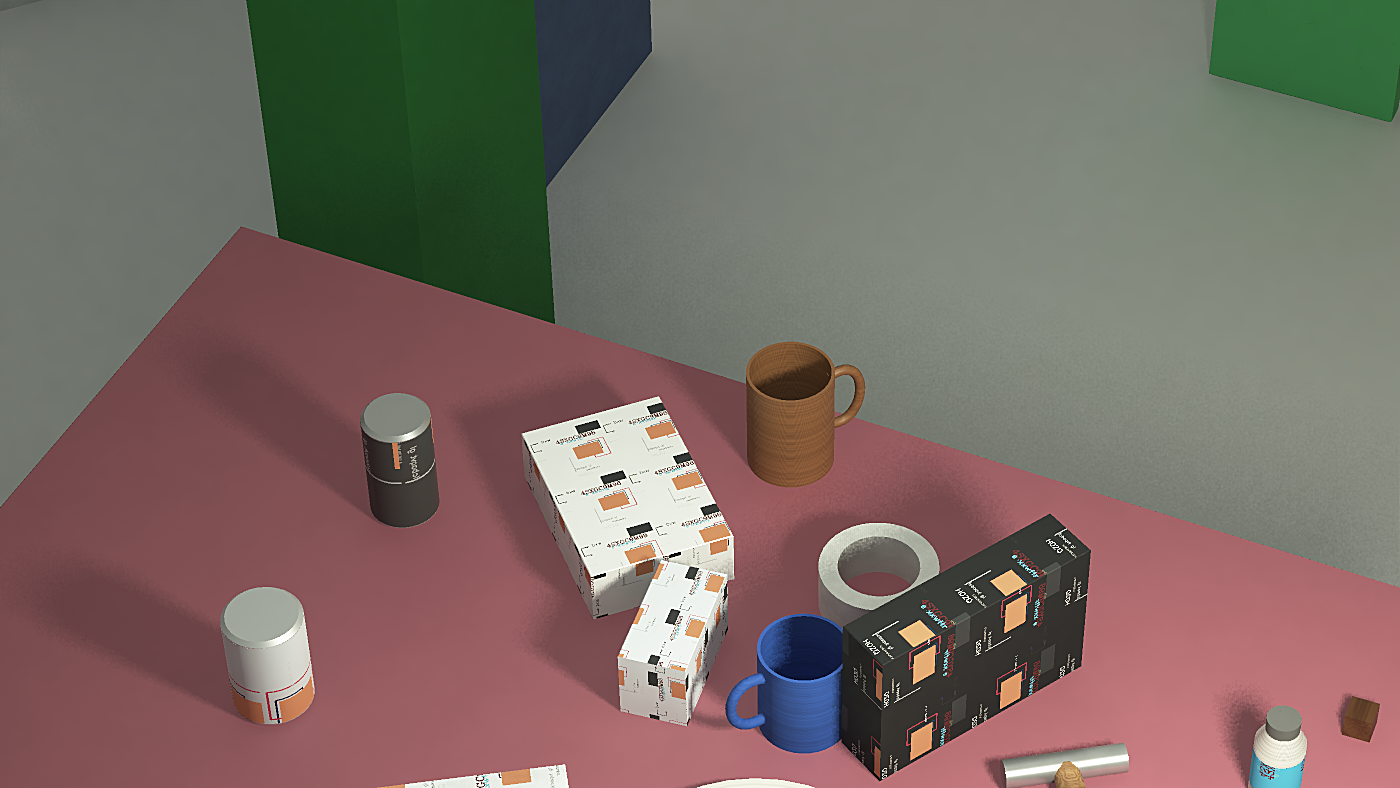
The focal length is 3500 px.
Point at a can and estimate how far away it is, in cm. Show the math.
Position in the image: (267, 655)
Edge pixels: (257, 588), (279, 723)
Size in the image = √((279 − 257)² + (723 − 588)²) = 137 px
Real size ≈ 12.5 cm
Depth = focal length × real size / size in the image = 3500 × 12.5 / 137 = 319.3 cm
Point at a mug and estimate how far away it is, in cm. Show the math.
Position in the image: (796, 684)
Edge pixels: (783, 749), (784, 617)
Size in the image = √((784 − 783)² + (749 − 617)²) = 132 px
Real size ≈ 11.7 cm
Depth = focal length × real size / size in the image = 3500 × 11.7 / 132 = 310.2 cm
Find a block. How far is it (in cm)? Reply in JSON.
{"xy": [1360, 719], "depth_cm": 309.6}
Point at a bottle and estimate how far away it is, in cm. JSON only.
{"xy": [1279, 750], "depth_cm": 300.6}
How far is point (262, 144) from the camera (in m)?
5.086
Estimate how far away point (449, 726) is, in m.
3.144
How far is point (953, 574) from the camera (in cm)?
305.6
